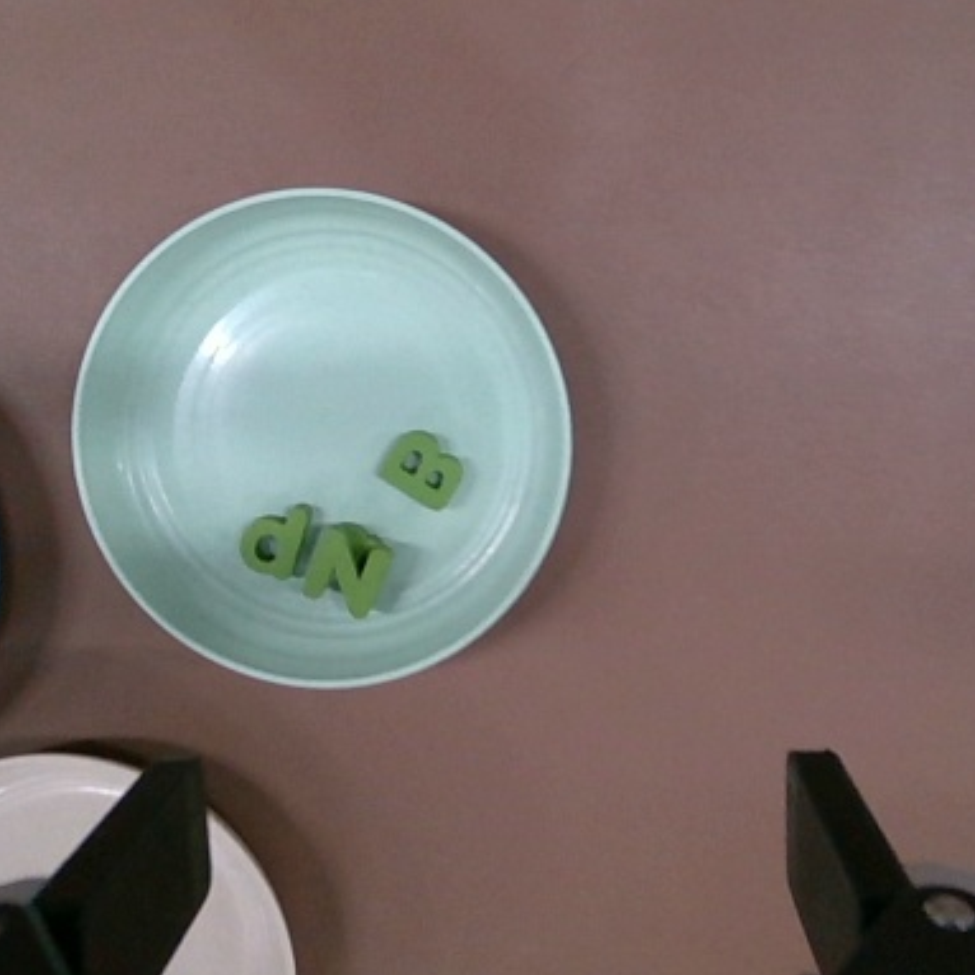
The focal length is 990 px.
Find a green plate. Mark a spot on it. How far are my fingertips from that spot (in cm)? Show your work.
Where the fingertips would meet: at (500, 767), depth ≈ 16.4 cm
Green plate: at (255, 329), depth ≈ 40.7 cm
Forward = object depth - fingertip depth = 40.7 - 16.4 = 24.3 cm
Right of the fingertips ≈ -11.7 cm
Down from the fingertips ≈ -9.2 cm
Straight-line distance = sqrt(forward^2 + right^2 + down^2) = sqrt(24.3^2 + (-11.7)^2 + (-9.2)^2) = 28.5 cm
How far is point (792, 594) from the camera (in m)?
0.417
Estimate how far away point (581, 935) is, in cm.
43.0
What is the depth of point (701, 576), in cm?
41.7
